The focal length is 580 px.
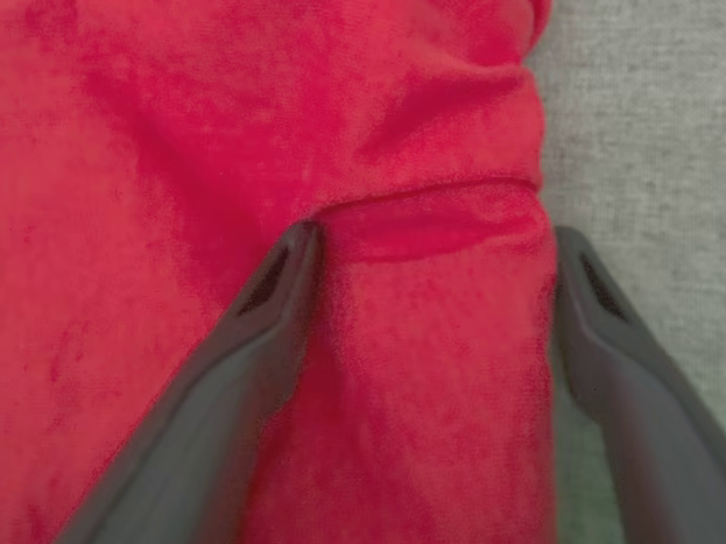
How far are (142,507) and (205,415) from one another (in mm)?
11

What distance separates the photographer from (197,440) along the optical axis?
0.234ft

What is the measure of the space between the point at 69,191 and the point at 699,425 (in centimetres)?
10.8

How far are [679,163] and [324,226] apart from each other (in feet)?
0.227

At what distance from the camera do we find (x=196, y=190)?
0.357 feet

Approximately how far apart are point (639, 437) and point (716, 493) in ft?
0.033

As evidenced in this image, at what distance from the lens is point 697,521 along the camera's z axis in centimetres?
5.9

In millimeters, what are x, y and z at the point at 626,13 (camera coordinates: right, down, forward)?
(57, -56, 113)

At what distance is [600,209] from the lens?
106 mm

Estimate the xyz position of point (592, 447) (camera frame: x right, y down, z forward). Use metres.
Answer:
(0.040, 0.030, 0.098)

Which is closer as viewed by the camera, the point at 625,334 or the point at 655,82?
the point at 625,334

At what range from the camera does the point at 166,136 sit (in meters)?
0.109

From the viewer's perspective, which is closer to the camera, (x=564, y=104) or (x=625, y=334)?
(x=625, y=334)

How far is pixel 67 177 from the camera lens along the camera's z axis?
0.110 metres

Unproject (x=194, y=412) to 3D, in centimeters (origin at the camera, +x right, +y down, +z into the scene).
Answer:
(-2.0, 1.6, 7.4)

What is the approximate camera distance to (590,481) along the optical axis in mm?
98

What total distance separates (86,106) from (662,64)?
11.3cm

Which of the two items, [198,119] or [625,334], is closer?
[625,334]

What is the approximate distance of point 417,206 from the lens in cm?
9.7

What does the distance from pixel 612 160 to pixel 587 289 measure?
0.037 m

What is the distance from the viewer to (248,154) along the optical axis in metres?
0.105
